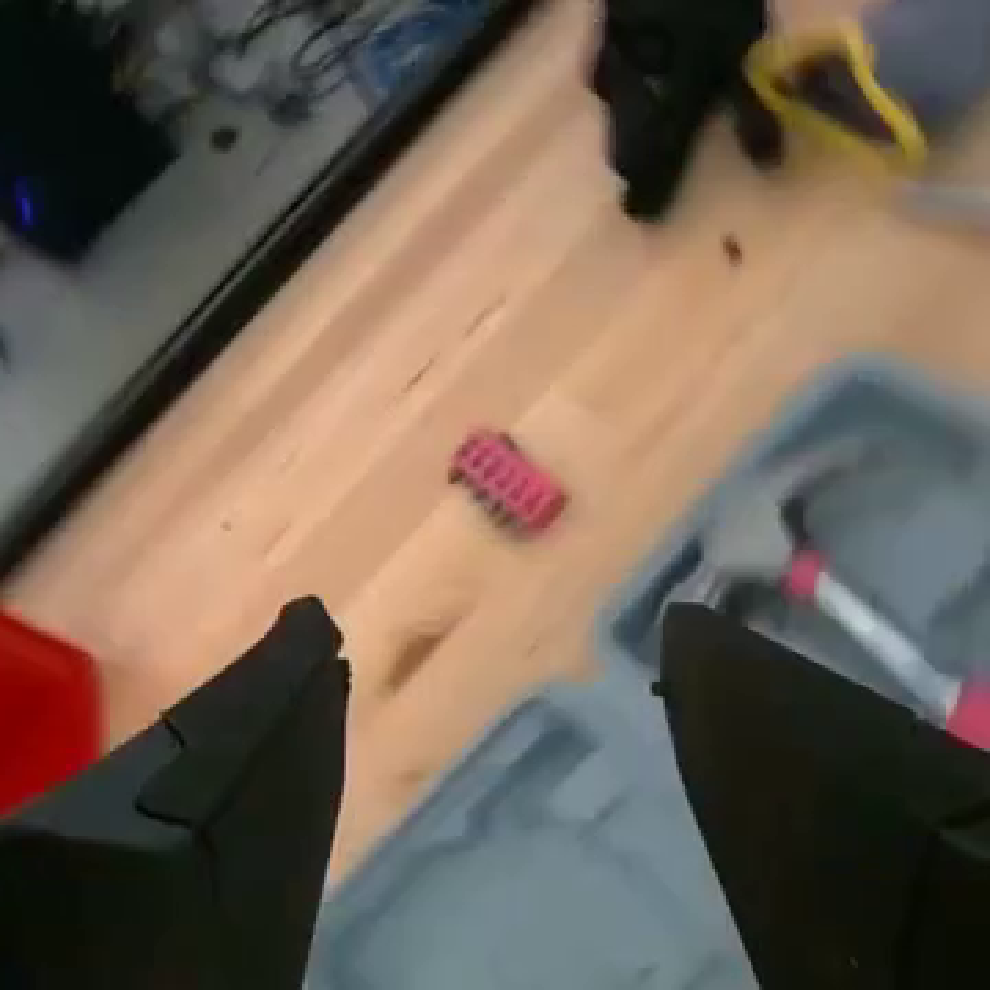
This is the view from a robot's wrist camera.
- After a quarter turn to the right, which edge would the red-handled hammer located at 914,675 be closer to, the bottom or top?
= bottom
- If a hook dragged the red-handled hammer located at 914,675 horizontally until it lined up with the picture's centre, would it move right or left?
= left
